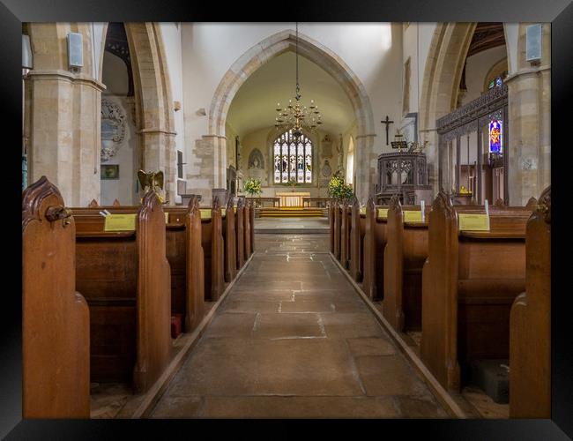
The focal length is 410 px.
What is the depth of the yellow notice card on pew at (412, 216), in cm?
296.5
